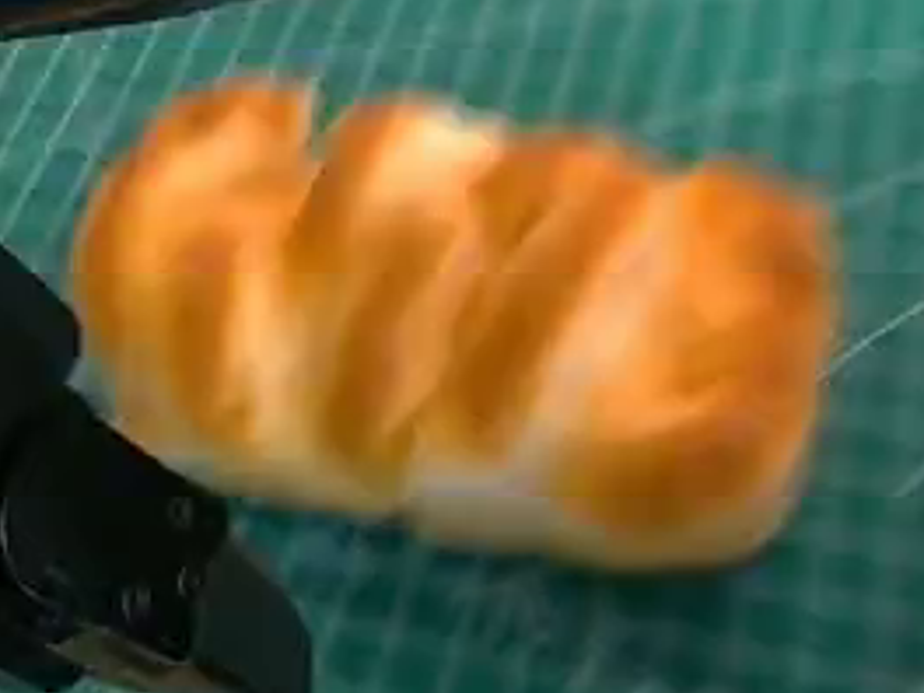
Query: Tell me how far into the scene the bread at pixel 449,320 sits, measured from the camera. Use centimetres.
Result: It's 17.9 centimetres away.
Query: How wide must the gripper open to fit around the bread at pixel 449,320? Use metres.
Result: I'd estimate 0.059 metres.
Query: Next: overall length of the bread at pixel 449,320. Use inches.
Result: Best guess, 4.1 inches.
